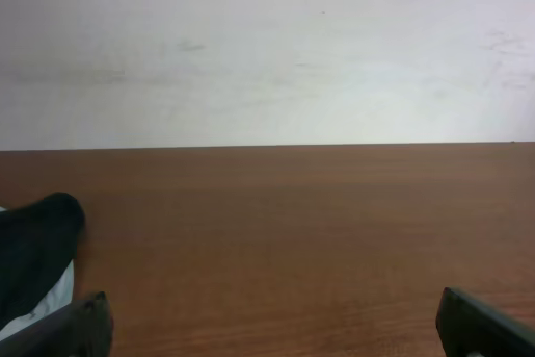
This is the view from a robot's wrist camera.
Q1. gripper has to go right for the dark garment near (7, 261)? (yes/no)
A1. No

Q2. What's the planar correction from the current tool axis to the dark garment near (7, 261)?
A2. 9.5 inches left, 4.6 inches down

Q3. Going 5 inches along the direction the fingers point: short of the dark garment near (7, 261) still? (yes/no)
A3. Yes

